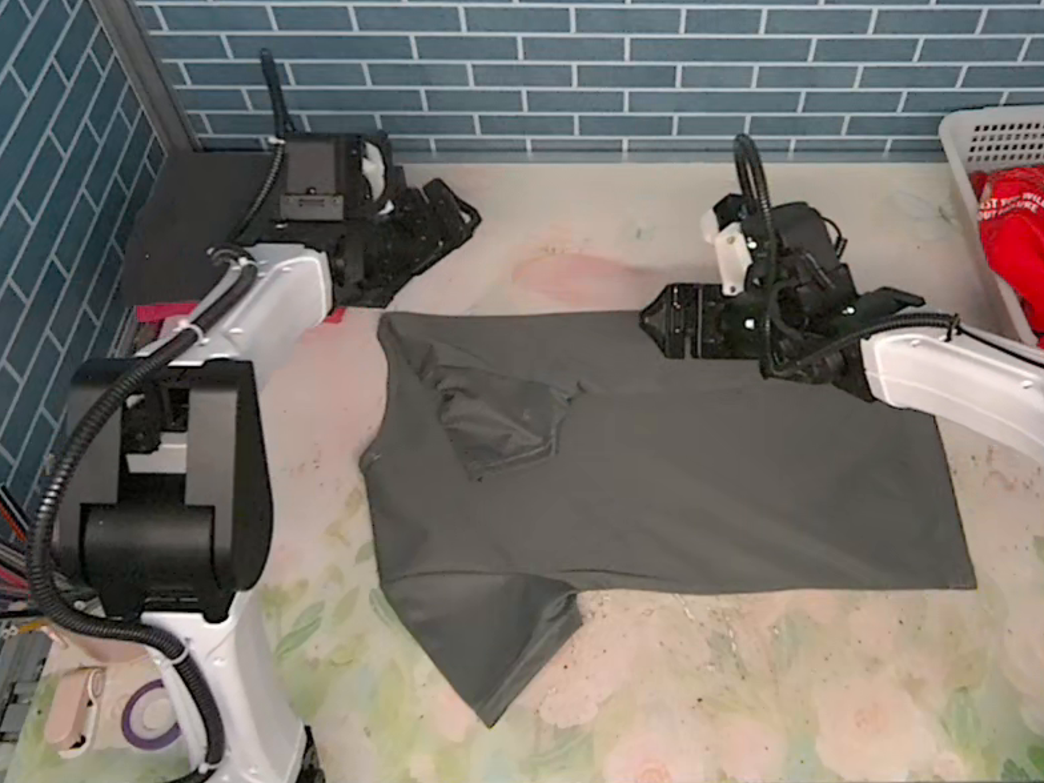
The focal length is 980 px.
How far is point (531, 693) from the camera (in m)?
0.826
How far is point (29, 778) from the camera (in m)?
0.793
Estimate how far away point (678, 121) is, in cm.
123.1
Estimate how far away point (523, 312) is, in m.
1.107
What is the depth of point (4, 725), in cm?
83.6
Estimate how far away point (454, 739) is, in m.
0.810
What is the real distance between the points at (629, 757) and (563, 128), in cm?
72.3
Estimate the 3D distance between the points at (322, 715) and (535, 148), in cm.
70.1
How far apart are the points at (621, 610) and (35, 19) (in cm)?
79.5
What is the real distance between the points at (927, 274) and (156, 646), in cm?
88.2
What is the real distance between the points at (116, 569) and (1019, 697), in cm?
71.7
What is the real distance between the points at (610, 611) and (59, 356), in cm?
61.1
